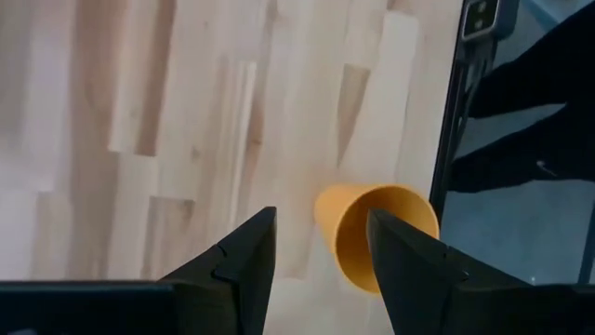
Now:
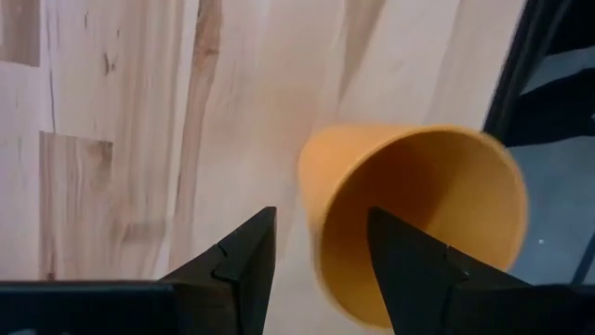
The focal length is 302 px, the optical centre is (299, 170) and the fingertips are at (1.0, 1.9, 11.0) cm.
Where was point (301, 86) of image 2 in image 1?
[312, 160]
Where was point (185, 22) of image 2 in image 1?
[241, 126]
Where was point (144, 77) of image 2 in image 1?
[216, 160]
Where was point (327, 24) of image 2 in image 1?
[327, 121]
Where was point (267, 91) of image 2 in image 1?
[291, 165]
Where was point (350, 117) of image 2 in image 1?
[345, 179]
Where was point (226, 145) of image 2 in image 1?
[266, 200]
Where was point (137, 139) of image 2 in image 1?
[209, 198]
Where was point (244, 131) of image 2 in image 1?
[278, 191]
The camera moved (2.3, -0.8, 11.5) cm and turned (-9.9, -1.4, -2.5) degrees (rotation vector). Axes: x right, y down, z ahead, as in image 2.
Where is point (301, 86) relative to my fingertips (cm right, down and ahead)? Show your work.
Same point in image 1: (312, 160)
Lens distortion: small
With the camera's turn undone = (312, 160) rotated by (9.9, 1.4, 2.5) degrees = (321, 108)
Disparity in y = 108 - 86 = 22 px
Pixels from centre = 108 - 170 = -62 px
Depth = (focal length * move down - pixels from centre * move ahead) / disparity = (302 * (-0.8) - (-62) * 11.5) / 22 = (-241.6 - (-713)) / 22 = 471.4 / 22 = 21.4 cm
Right of the camera = (x - centre x) * depth / focal length = (301 - 299) * 21.4 / 302 = 0.1 cm
Down from the camera = (y - centre y) * depth / focal length = (86 - 170) * 21.4 / 302 = -6.0 cm
From the fingertips = (right, down, depth) - fingertips = (0.1, -6.0, 21.4) - (1.0, 1.9, 11.0) = (-0.9, -7.9, 10.4) cm
Would the fingertips close on that exact spot? no
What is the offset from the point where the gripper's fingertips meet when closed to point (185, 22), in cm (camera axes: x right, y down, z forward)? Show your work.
Same point in image 1: (241, 126)
Lens distortion: small
With the camera's turn undone = (241, 126) rotated by (9.9, 1.4, 2.5) degrees = (250, 69)
Disparity in x = 250 - 185 = 65 px
Pixels from centre = 250 - 299 = -49 px
Depth = (focal length * move right - pixels from centre * move ahead) / disparity = (302 * 2.3 - (-49) * 11.5) / 65 = (694.6 - (-563.5)) / 65 = 1258.1 / 65 = 19.4 cm
Right of the camera = (x - centre x) * depth / focal length = (185 - 299) * 19.4 / 302 = -7.3 cm
Down from the camera = (y - centre y) * depth / focal length = (22 - 170) * 19.4 / 302 = -9.5 cm
From the fingertips = (right, down, depth) - fingertips = (-7.3, -9.5, 19.4) - (1.0, 1.9, 11.0) = (-8.3, -11.4, 8.4) cm
Would the fingertips close on that exact spot? no
